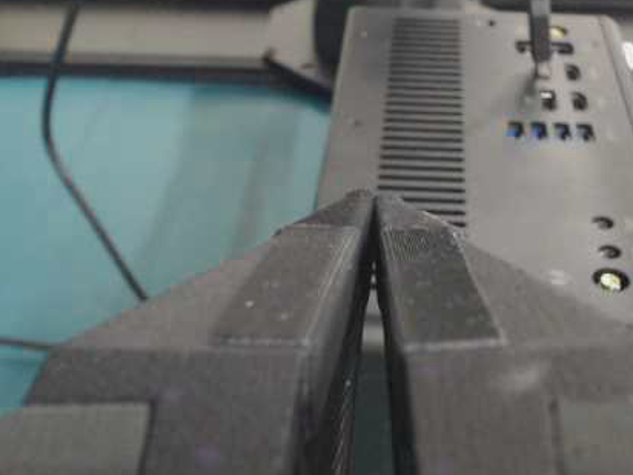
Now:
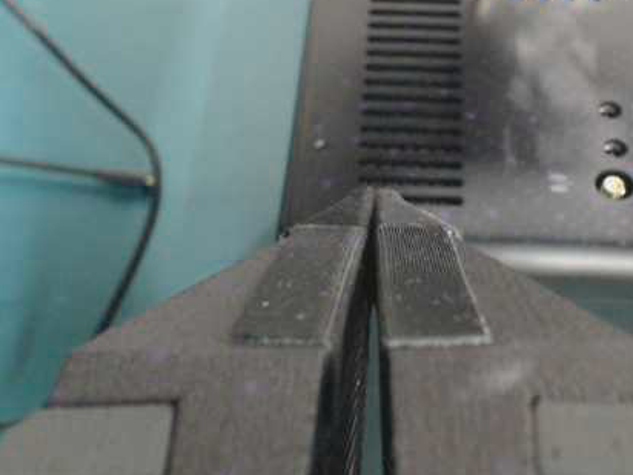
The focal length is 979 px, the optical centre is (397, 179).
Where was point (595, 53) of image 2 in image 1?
[587, 180]
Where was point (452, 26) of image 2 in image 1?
[456, 159]
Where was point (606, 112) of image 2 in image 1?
[600, 225]
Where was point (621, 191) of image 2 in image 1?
[617, 285]
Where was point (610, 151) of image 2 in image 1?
[605, 255]
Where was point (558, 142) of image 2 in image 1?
[557, 247]
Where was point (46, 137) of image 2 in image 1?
[59, 323]
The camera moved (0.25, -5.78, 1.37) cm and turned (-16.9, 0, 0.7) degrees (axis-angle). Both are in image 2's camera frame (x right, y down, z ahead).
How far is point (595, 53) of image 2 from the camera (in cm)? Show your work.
Match in image 1: (587, 180)
Lens distortion: small
Without the rotation = (587, 180) rotated by (16.9, 0, -0.7) degrees = (594, -120)
Disparity in y = -120 - 53 = -173 px
Pixels from centre = -120 - 179 = -299 px
Depth = (focal length * move down - pixels from centre * move ahead) / disparity = (979 * (-5.78) - (-299) * 1.37) / (-173) = (-5658.62 - (-409.63)) / (-173) = -5248.99 / (-173) = 30.3 cm
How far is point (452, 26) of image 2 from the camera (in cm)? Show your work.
Match in image 1: (456, 159)
Lens distortion: small
Without the rotation = (456, 159) rotated by (16.9, 0, -0.7) degrees = (457, -141)
Disparity in y = -141 - 26 = -167 px
Pixels from centre = -141 - 179 = -320 px
Depth = (focal length * move down - pixels from centre * move ahead) / disparity = (979 * (-5.78) - (-320) * 1.37) / (-167) = (-5658.62 - (-438.4)) / (-167) = -5220.22 / (-167) = 31.3 cm
